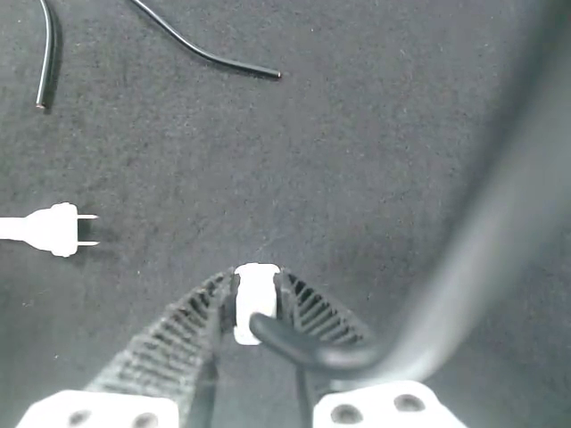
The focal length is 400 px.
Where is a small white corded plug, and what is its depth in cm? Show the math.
Location: (48, 229)
Opposite edges: (44, 210), (55, 255)
Span in pixels = √((55 - 44)² + (255 - 210)²) = 46 px
Real span ≈ 2.2 cm
Depth = focal length · real span / span in pixels = 400 · 2.2 / 46 = 19.1 cm
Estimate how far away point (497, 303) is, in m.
0.19
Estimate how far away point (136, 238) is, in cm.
19.5
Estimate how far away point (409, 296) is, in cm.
19.2
